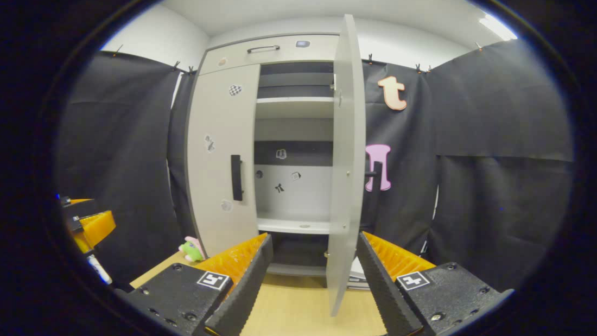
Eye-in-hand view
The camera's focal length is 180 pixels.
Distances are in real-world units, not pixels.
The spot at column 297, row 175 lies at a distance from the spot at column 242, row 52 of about 0.66 m.
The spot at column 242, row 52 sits 0.47 m from the camera.
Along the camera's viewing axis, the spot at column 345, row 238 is 0.25 m out.
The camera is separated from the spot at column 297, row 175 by 0.84 m.
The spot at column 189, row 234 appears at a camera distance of 1.01 m.
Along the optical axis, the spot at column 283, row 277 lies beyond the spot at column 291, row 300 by 0.16 m.
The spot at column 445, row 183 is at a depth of 0.82 m.
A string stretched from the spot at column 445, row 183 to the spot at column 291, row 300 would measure 1.15 m.
